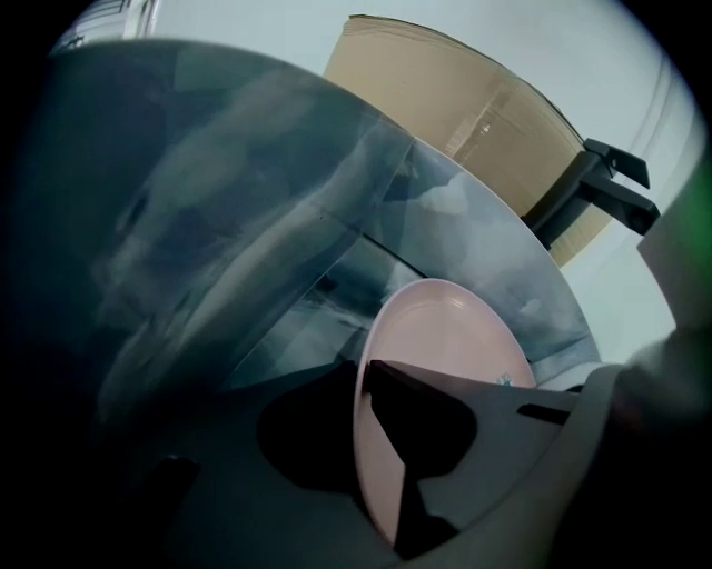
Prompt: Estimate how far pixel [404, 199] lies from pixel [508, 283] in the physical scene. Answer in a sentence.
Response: Pixel [404, 199] lies at a distance from pixel [508, 283] of about 159mm.

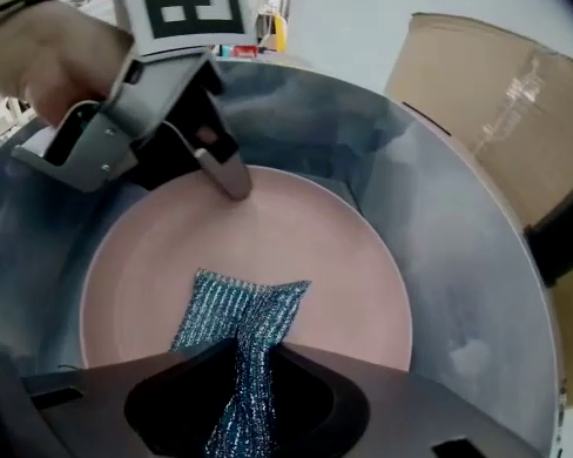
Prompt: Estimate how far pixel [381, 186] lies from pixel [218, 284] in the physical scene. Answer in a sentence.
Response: Pixel [381, 186] lies at a distance from pixel [218, 284] of about 199mm.

